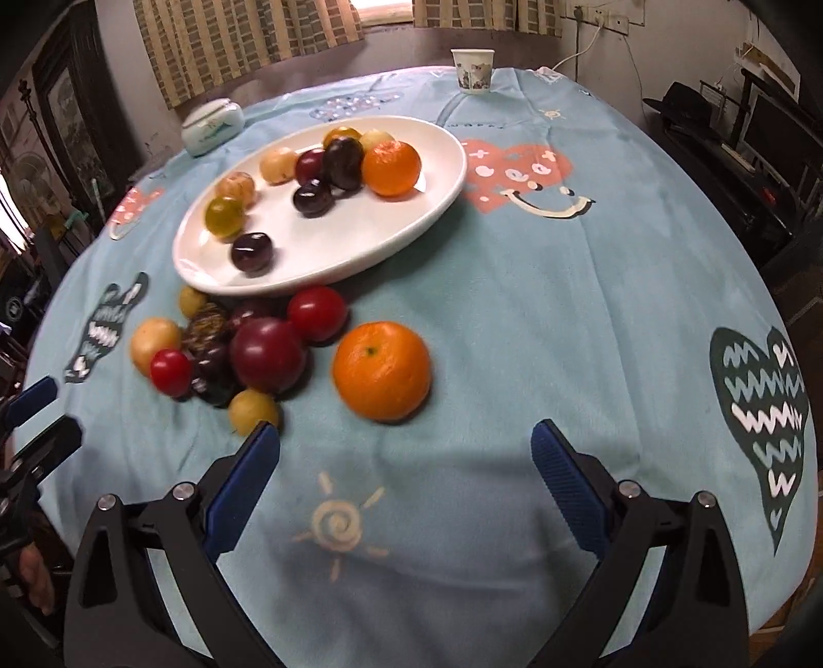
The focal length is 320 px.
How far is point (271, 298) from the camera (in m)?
0.17
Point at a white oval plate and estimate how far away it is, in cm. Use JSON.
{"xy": [335, 241], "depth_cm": 21.3}
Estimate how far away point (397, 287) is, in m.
0.19
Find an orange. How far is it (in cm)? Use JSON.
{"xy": [381, 370], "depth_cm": 12.6}
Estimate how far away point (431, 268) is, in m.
0.19
